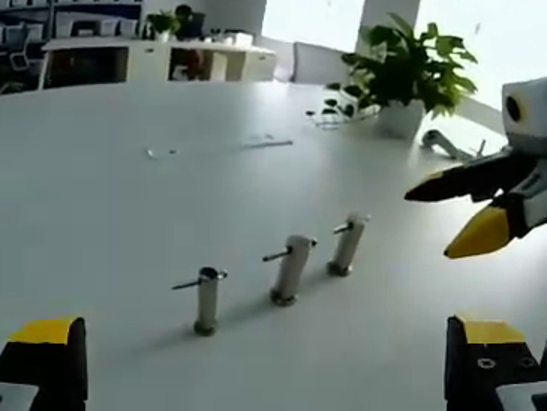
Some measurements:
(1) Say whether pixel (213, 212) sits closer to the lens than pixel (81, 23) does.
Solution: yes
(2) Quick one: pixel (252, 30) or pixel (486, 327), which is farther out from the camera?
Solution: I'd go with pixel (252, 30).
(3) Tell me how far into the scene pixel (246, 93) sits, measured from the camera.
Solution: Maybe 1007 millimeters.
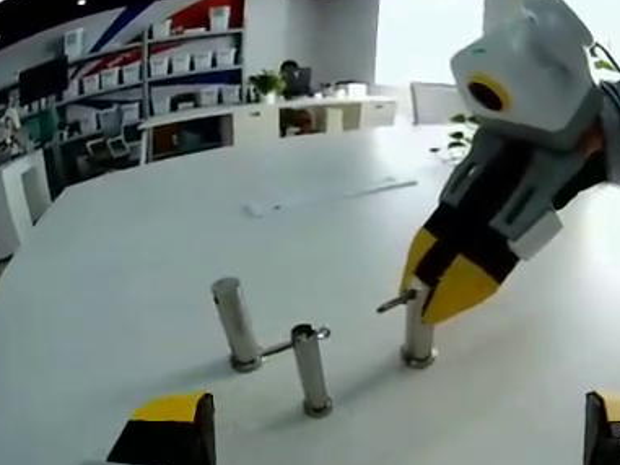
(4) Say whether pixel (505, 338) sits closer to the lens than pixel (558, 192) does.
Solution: no
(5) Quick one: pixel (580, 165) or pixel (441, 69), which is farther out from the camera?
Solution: I'd go with pixel (441, 69).
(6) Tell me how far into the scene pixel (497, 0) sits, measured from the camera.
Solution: Maybe 2142 millimeters.
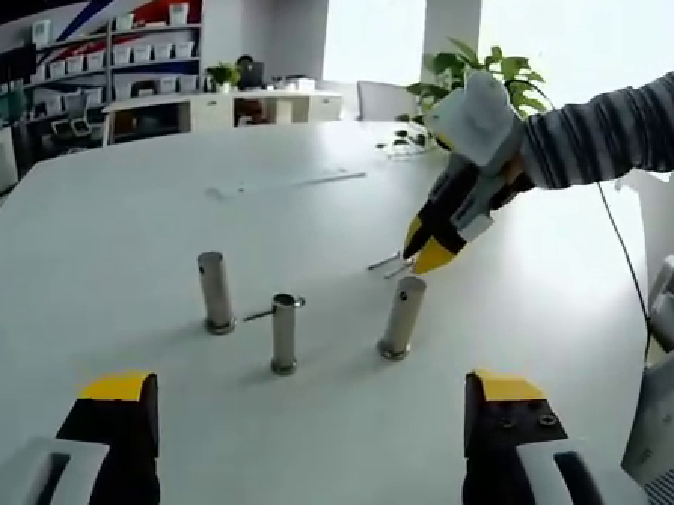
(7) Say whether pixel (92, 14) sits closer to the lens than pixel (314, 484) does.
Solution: no
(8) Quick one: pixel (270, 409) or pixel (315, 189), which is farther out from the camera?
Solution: I'd go with pixel (315, 189).
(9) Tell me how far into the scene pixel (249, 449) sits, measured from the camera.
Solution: Maybe 159 millimeters.
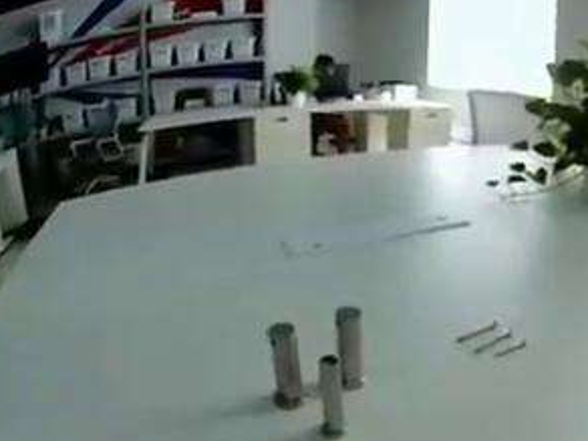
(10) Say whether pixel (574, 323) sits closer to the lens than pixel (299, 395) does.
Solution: no
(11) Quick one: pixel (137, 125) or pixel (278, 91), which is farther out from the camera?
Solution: I'd go with pixel (137, 125).
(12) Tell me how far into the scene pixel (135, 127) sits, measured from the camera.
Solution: Maybe 4645 millimeters.
